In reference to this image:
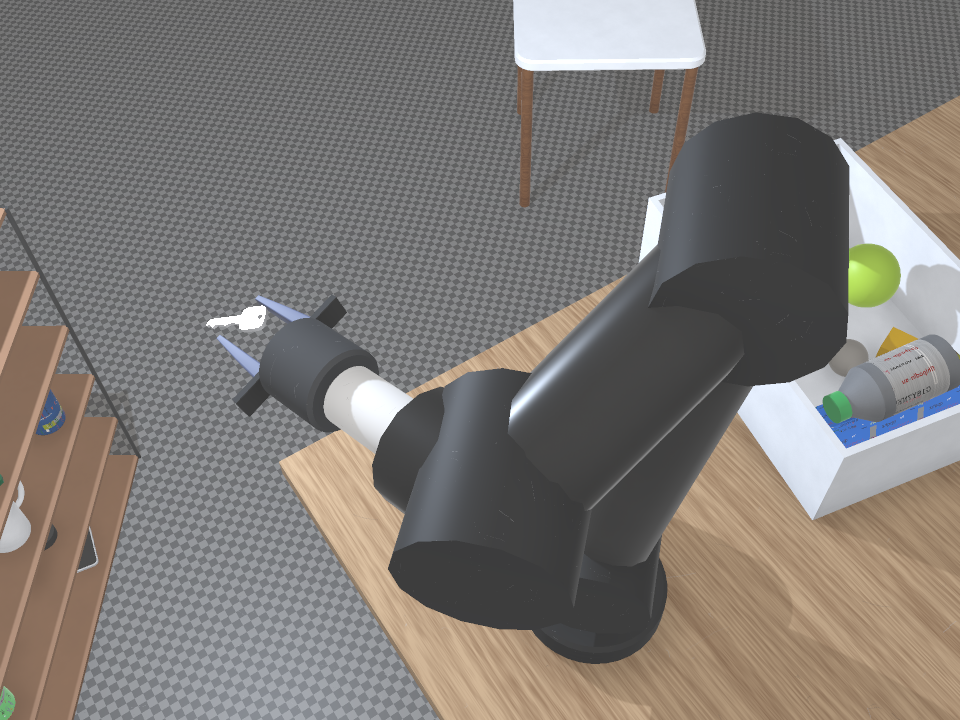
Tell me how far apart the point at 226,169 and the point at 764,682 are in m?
2.233

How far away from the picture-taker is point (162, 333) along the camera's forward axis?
2.411 metres

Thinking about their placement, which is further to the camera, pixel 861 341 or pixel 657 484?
pixel 861 341

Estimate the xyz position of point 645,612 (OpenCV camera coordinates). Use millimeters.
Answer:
(140, 214, 850)

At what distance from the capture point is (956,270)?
1079 mm

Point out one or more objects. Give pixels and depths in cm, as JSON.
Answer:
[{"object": "key", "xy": [245, 321], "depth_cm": 74.3}]

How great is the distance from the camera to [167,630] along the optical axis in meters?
1.952

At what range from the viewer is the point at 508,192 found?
268.9cm

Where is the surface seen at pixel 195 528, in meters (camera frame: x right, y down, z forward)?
(-0.592, 0.351, 2.088)

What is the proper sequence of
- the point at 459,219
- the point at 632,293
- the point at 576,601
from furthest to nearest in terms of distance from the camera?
the point at 459,219 > the point at 576,601 > the point at 632,293

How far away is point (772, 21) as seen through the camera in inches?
123.67

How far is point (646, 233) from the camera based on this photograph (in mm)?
1185

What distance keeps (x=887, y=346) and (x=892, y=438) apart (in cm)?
20.3

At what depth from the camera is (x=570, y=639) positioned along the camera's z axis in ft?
3.011

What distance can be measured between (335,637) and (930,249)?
51.72 inches

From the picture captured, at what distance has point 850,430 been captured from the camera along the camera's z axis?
1033 millimetres

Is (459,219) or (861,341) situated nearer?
(861,341)

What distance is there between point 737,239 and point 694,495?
1.895ft
